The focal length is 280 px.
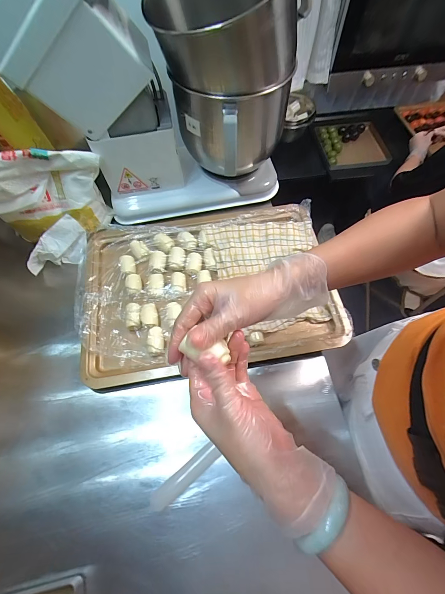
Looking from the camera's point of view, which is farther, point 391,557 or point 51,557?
point 51,557

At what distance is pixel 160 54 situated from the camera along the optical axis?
468 mm

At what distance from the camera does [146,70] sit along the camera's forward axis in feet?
1.500

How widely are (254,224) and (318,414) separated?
39.6 centimetres

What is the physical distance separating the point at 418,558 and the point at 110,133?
26.88 inches

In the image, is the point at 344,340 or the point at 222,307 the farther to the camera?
the point at 344,340

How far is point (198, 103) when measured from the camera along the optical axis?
1.564ft

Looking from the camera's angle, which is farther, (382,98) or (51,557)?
(382,98)

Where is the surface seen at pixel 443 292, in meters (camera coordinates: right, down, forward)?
(0.716, -0.013, 0.919)

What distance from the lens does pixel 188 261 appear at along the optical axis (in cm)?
57.7

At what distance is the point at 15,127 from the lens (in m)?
0.545

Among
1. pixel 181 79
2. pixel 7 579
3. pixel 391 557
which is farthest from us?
pixel 181 79

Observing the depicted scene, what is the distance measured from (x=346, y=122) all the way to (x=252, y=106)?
1.379 m

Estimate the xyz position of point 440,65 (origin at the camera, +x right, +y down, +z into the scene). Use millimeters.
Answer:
(1034, -1099, 1348)

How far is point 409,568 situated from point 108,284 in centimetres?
55.5

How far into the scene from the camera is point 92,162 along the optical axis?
1.776 ft

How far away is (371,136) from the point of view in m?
1.423

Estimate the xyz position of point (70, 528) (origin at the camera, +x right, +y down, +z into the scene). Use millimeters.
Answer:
(-219, 333, 409)

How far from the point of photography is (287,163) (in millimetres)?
1512

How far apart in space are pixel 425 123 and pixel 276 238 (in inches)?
60.37

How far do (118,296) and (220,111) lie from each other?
37.4 cm

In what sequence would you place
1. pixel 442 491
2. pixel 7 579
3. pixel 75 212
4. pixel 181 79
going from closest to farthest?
pixel 442 491 → pixel 7 579 → pixel 181 79 → pixel 75 212

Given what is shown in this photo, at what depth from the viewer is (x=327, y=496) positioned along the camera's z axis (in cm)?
22.1
